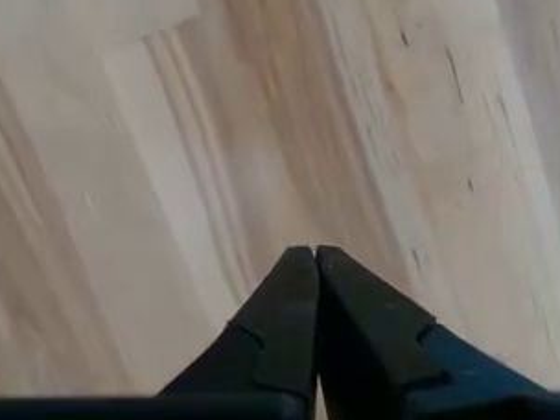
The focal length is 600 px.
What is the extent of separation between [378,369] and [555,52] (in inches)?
7.01

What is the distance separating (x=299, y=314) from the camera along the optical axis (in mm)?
78

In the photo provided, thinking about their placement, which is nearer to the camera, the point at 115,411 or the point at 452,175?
the point at 115,411

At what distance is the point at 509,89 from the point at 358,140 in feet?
0.183

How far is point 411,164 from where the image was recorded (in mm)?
216

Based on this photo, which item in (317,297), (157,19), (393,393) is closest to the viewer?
(393,393)

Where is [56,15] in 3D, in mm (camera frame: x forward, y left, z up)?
(199, 77, 67)

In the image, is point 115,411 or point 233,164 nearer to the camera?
point 115,411

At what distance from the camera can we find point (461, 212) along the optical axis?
22.2cm

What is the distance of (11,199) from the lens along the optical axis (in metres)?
0.217

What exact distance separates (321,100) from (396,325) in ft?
0.474

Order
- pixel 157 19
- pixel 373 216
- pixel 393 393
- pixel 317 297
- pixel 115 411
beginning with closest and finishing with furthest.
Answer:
1. pixel 115 411
2. pixel 393 393
3. pixel 317 297
4. pixel 157 19
5. pixel 373 216

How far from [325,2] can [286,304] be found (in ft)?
0.478

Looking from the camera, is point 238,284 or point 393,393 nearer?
point 393,393

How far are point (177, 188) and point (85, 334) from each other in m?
0.070

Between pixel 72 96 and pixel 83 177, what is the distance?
30 mm

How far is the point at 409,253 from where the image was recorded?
0.226 m

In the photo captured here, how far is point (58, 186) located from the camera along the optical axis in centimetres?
21.6

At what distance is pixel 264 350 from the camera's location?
0.223 ft

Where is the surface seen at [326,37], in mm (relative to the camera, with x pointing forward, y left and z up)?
(203, -16, 59)

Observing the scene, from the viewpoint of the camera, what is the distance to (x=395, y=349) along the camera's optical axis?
0.069 m

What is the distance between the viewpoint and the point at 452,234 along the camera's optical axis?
0.735ft

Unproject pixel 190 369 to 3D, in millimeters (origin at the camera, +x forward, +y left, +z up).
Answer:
(65, 10, -17)
